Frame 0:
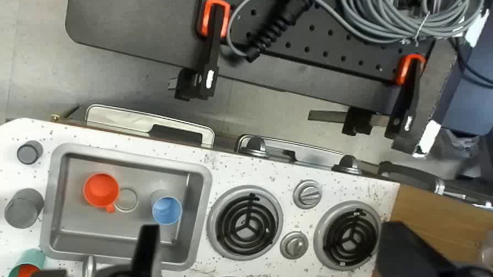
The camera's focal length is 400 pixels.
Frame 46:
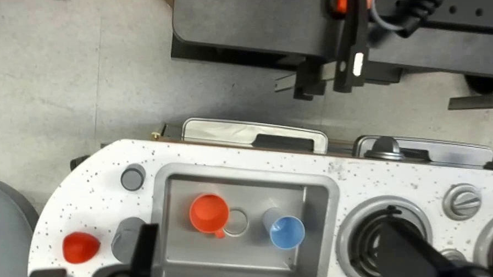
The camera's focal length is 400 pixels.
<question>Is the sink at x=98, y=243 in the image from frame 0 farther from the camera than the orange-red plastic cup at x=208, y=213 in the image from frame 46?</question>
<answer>Yes.</answer>
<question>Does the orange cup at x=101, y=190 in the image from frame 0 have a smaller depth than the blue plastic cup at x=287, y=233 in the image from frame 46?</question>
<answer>No.</answer>
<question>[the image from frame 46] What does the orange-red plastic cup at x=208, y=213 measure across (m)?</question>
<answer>Approx. 0.058 meters.</answer>
